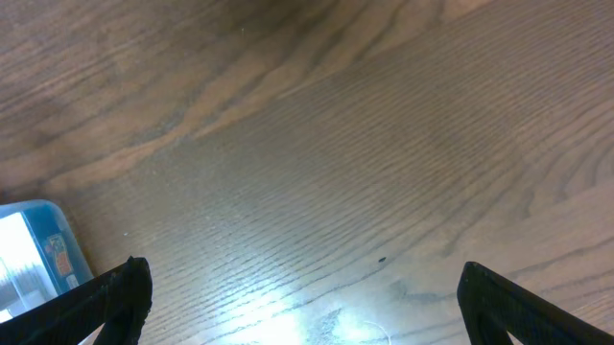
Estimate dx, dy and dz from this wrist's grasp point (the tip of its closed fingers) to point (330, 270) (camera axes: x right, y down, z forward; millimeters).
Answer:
(22, 49, 167)

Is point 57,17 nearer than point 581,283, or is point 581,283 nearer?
point 57,17

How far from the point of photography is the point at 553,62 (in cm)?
25.4

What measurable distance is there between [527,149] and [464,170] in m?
0.056

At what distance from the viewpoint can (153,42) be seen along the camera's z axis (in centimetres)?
23.9

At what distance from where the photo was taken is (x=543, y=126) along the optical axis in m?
0.258

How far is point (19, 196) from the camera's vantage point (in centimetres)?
24.5

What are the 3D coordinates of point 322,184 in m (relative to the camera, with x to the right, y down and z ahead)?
(0.015, 0.011, 0.255)

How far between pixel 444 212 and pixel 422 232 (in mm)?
25

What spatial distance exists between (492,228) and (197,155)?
10.02 inches

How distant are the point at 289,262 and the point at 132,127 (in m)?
0.165

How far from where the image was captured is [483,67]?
0.252 meters

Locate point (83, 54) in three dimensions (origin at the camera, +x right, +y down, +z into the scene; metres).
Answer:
(-0.170, -0.090, 0.237)

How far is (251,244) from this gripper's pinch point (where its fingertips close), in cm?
16.9

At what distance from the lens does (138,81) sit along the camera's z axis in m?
0.241

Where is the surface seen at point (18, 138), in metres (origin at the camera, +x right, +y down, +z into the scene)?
(-0.223, -0.026, 0.241)

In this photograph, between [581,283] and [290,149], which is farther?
[581,283]

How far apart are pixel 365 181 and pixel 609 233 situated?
0.221m

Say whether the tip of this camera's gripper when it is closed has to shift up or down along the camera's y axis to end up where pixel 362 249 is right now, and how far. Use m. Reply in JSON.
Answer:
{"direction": "down", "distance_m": 0.031}

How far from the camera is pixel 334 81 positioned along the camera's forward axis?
248 mm

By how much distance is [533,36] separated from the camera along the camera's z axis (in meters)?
0.251

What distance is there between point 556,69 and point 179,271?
35.3 cm

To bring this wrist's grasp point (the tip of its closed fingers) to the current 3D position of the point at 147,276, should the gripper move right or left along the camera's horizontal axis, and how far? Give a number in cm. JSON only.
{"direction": "left", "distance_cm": 4.8}

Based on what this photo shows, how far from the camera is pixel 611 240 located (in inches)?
10.60

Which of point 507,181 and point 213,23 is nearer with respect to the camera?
point 213,23
